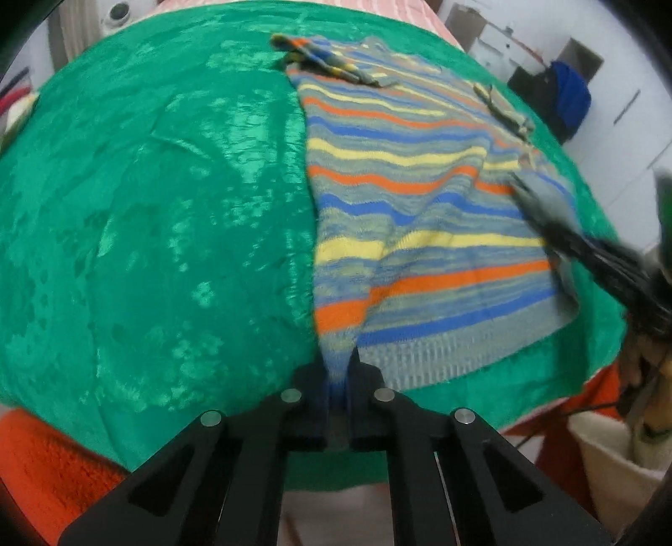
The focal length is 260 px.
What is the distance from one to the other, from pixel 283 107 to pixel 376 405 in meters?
0.204

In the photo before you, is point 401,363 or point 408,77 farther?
point 408,77

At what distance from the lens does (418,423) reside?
64 millimetres

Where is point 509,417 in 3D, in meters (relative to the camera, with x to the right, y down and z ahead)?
(0.123, 0.098, 0.132)

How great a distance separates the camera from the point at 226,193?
0.127 meters

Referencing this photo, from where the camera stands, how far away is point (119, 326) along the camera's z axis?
3.56 inches

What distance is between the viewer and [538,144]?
31.6 centimetres

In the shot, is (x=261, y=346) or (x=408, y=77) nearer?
(x=261, y=346)

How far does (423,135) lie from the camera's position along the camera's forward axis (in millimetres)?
194

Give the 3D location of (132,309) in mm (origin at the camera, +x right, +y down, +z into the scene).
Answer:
(-97, 15, 95)

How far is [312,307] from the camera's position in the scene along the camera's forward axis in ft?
0.387

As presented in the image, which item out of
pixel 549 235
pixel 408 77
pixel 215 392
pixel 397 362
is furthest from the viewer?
pixel 408 77

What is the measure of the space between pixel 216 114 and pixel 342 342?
18.4 cm

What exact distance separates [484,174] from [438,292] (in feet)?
0.467

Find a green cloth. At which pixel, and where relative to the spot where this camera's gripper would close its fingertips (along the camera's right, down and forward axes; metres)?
(167,209), offset (-0.091, -0.072, -0.015)

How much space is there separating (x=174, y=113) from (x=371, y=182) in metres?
0.170

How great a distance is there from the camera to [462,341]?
12.8 cm

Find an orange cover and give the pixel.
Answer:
(45,462)

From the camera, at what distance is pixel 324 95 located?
0.181 meters
